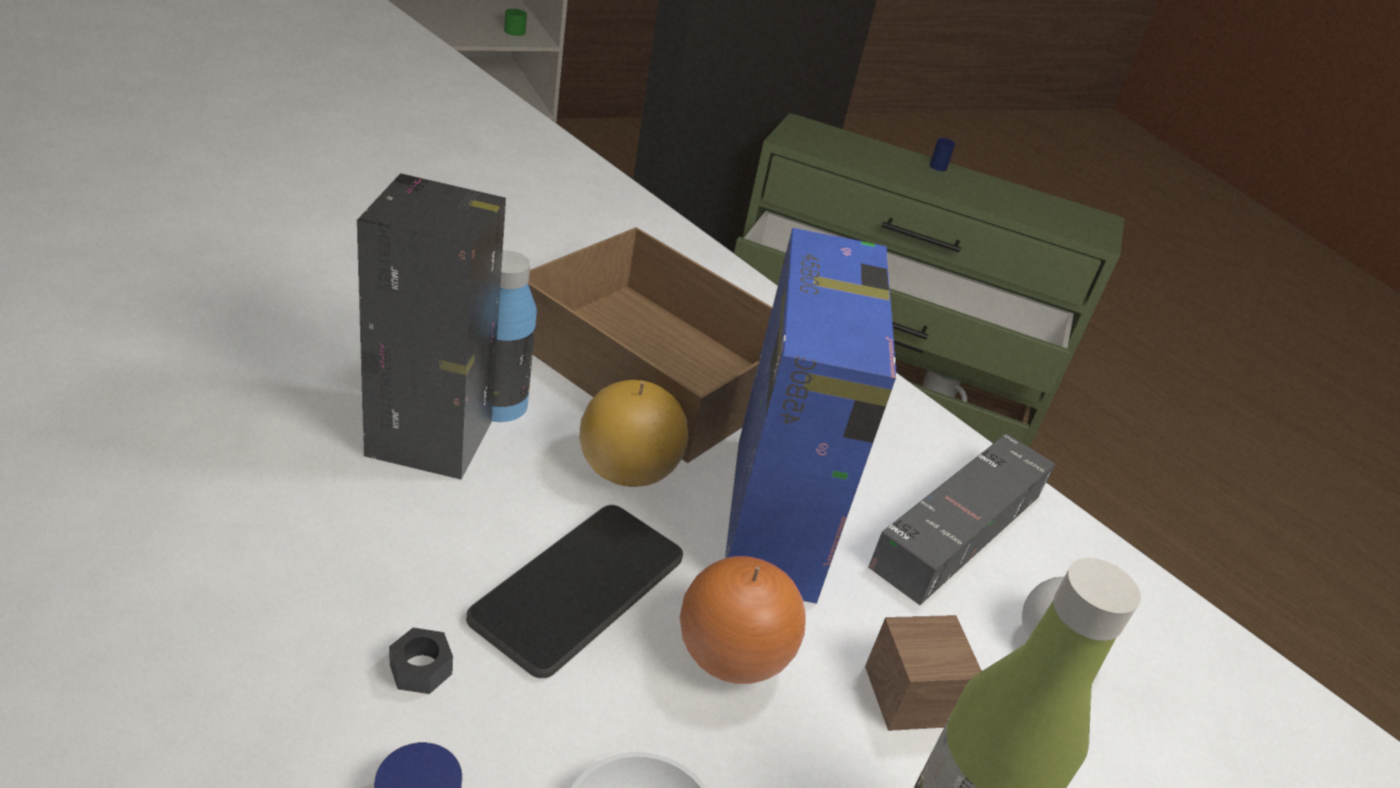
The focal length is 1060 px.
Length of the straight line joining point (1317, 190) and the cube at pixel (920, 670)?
3.527 m

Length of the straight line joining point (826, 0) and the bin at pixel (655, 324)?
1.381 m

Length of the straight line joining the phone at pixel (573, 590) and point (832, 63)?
1.769 m

